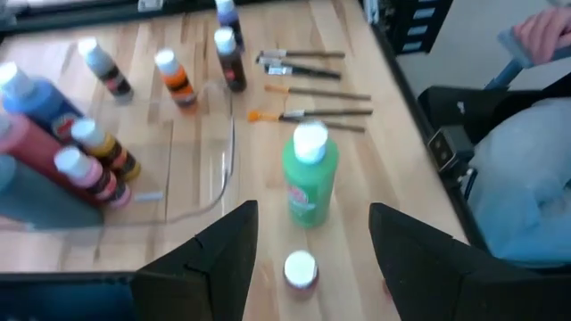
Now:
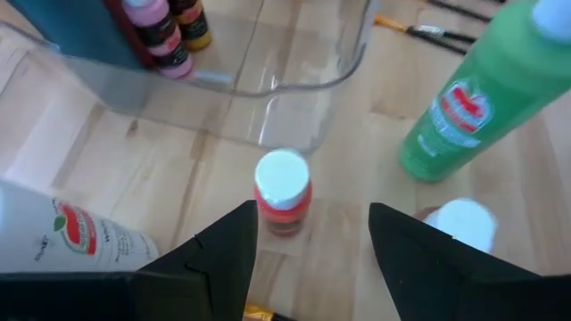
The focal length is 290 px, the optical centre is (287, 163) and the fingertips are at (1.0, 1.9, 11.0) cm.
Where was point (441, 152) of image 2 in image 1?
[303, 213]
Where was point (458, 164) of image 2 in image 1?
[320, 214]
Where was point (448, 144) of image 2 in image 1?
[301, 209]
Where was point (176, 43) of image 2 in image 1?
[113, 185]
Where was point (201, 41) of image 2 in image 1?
[133, 172]
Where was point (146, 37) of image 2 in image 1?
[92, 191]
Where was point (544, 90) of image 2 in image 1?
[318, 181]
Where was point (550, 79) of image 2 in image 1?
[316, 178]
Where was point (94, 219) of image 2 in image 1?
out of view
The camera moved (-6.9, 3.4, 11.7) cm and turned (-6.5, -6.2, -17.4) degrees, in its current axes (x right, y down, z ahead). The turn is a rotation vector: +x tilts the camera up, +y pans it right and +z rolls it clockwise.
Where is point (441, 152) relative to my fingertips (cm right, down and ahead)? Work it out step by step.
In image 1: (303, 213)
Lens distortion: small
Corrected for the turn = (303, 213) rotated by (6.5, 6.2, 17.4) degrees = (323, 188)
Parallax in x = 323 - 441 = -118 px
Pixels from centre = 323 - 287 = 36 px
Depth = (focal length · move right - pixels from centre · move ahead) / parallax = (290 · (-6.9) - 36 · 11.7) / (-118) = (-2001 - 421.2) / (-118) = -2422.2 / (-118) = 20.5 cm
Right of the camera = (x - centre x) · depth / focal length = (441 - 287) · 20.5 / 290 = 10.9 cm
Down from the camera = (y - centre y) · depth / focal length = (152 - 163) · 20.5 / 290 = -0.8 cm
Offset = (right, down, depth) - fingertips = (10.9, -0.8, 20.5) - (1.0, 1.9, 11.0) = (9.9, -2.7, 9.5) cm
Between the fingers? no
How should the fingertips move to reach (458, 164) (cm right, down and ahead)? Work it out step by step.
In image 1: (320, 214)
Lens distortion: small
Corrected for the turn = (320, 214) rotated by (6.5, 6.2, 17.4) degrees = (339, 194)
Parallax in x = 339 - 458 = -119 px
Pixels from centre = 339 - 287 = 52 px
Depth = (focal length · move right - pixels from centre · move ahead) / parallax = (290 · (-6.9) - 52 · 11.7) / (-119) = (-2001 - 608.4) / (-119) = -2609.4 / (-119) = 21.9 cm
Right of the camera = (x - centre x) · depth / focal length = (458 - 287) · 21.9 / 290 = 12.9 cm
Down from the camera = (y - centre y) · depth / focal length = (164 - 163) · 21.9 / 290 = 0.1 cm
Offset = (right, down, depth) - fingertips = (12.9, 0.1, 21.9) - (1.0, 1.9, 11.0) = (11.9, -1.8, 10.9) cm
Between the fingers? no
